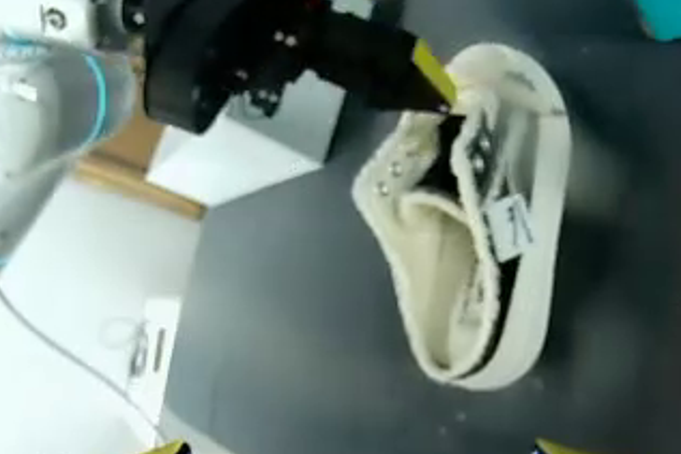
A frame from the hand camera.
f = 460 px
1. How broad is the shoe near column 488, row 188?
0.133 metres
2. Report the depth value at the shoe near column 488, row 188.
0.246 metres
